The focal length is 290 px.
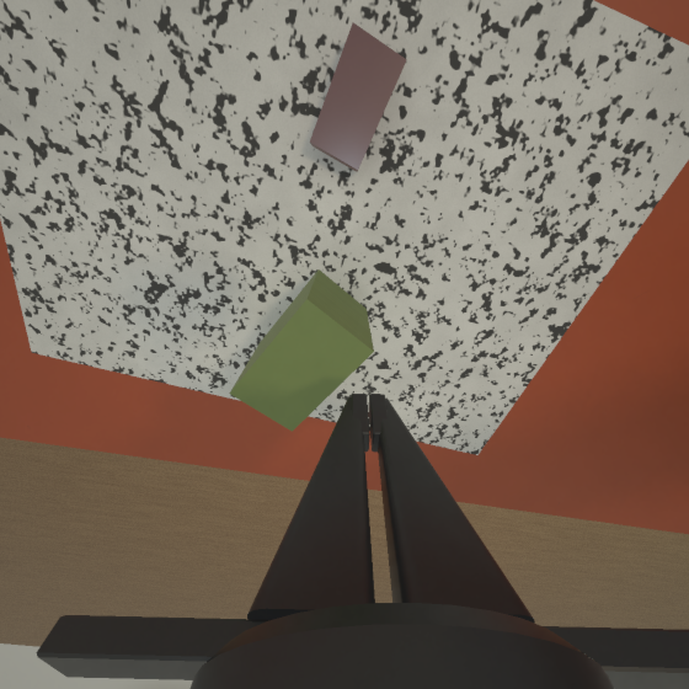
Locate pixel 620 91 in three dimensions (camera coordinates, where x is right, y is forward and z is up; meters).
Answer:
(0.146, 0.151, 0.134)

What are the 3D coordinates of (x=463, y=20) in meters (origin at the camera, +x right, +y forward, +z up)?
(0.058, 0.140, 0.158)

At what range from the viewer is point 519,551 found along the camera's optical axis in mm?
2010

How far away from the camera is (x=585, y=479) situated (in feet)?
0.949

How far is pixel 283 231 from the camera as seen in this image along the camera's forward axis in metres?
0.184

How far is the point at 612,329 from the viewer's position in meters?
0.214

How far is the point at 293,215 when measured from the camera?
180 millimetres

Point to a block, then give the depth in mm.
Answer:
[306, 353], 150 mm

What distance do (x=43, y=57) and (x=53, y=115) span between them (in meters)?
0.024

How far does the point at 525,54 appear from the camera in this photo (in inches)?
5.71

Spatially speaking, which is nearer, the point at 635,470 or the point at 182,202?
the point at 182,202

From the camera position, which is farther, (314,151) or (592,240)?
(592,240)

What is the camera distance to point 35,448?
5.191 ft

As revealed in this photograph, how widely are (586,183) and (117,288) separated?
31.1cm

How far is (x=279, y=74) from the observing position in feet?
0.489

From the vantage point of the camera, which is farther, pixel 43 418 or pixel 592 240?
pixel 43 418

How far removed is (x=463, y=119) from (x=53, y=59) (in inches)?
8.51

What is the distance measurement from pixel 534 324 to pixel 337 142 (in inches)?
7.15
